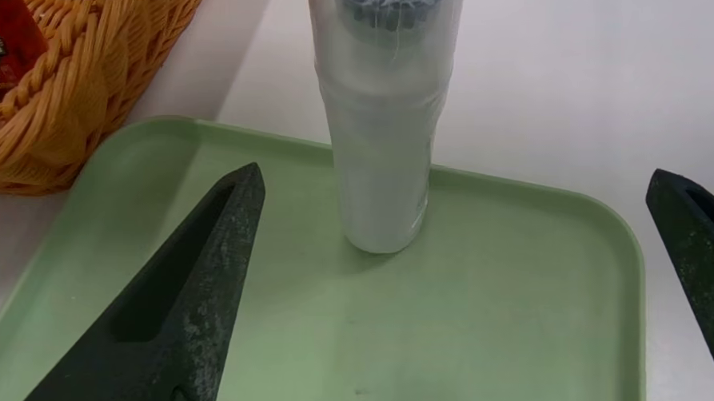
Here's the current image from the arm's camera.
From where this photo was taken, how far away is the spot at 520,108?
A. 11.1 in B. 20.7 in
A
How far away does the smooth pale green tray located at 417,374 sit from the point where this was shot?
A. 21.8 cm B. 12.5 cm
A
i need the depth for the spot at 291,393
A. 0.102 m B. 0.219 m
B
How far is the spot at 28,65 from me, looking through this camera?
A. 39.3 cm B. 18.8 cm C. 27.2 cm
C
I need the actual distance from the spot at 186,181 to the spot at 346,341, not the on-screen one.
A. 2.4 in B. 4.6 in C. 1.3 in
B
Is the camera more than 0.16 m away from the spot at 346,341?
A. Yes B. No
A
